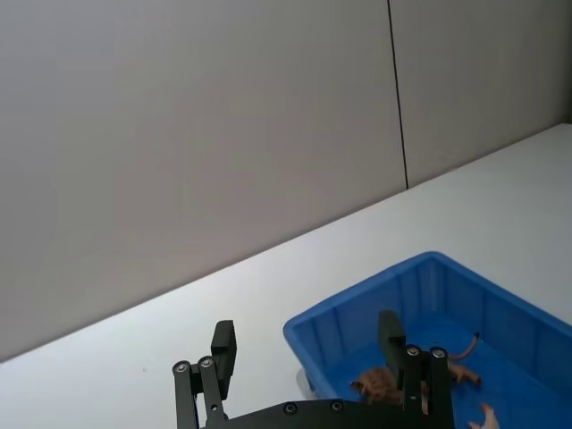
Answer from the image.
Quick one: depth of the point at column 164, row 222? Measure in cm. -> 49.2 cm
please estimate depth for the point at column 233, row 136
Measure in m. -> 0.498 m
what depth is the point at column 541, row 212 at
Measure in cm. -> 49.7 cm
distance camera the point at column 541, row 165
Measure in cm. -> 62.1 cm
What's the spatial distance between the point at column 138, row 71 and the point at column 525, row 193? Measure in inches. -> 23.2 in
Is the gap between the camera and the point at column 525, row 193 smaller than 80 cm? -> Yes
